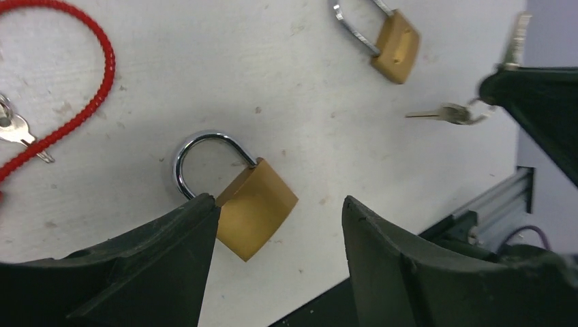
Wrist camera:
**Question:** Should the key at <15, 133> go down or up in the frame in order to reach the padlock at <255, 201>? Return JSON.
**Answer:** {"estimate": "down"}

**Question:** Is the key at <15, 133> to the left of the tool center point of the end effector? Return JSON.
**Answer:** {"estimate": true}

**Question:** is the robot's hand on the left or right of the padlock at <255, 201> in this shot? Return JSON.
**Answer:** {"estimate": "right"}

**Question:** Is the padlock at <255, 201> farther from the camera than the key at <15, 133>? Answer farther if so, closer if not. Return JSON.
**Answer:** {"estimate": "farther"}

